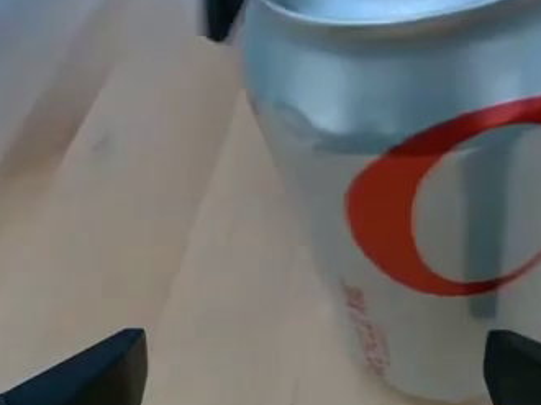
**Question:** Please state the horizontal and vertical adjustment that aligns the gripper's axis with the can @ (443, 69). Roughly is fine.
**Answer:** 18 mm to the right, 55 mm up.

